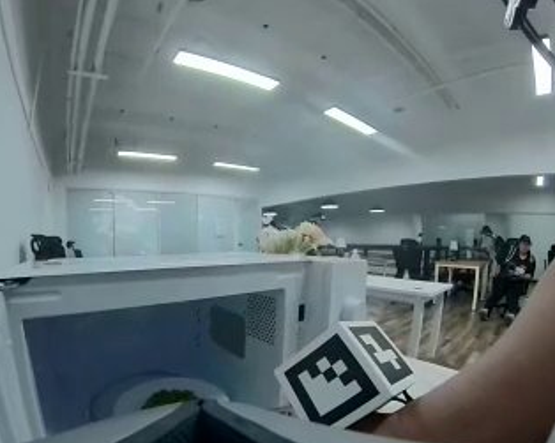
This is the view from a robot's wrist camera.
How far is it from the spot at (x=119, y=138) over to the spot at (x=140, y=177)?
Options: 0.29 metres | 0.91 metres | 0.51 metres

0.91 metres

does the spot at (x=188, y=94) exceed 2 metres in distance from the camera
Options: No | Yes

Yes

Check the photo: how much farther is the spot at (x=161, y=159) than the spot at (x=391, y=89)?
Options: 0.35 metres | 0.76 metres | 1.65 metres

0.76 metres

